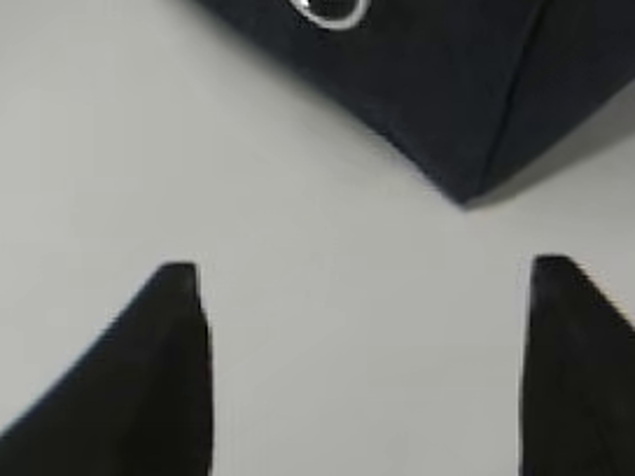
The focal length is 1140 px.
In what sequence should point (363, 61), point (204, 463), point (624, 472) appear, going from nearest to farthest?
point (624, 472)
point (204, 463)
point (363, 61)

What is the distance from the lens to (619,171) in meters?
0.318

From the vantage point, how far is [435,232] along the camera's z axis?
302 mm

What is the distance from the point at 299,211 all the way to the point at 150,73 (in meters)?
0.057

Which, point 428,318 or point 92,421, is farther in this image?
point 428,318

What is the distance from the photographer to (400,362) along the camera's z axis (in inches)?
11.21

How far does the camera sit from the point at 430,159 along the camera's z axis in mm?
300

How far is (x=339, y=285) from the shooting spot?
29.1 cm

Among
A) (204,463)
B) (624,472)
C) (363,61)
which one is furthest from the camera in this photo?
(363,61)

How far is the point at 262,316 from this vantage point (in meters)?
0.286

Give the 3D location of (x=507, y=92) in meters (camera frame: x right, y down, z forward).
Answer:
(0.046, -0.035, 0.274)

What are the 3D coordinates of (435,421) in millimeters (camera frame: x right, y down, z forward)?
(28, 43, 279)

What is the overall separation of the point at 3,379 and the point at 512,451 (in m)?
0.119

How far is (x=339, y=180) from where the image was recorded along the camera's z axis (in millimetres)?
305

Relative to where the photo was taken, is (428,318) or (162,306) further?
(428,318)

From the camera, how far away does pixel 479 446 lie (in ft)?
0.910

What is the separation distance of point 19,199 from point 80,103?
0.031 m

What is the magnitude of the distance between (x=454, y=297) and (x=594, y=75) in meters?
0.066

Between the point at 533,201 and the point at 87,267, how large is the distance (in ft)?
0.388

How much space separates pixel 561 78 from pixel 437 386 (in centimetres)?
8.1

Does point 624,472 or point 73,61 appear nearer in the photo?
point 624,472

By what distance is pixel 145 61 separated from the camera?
314 millimetres

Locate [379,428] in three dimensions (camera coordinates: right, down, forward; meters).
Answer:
(0.015, 0.044, 0.277)
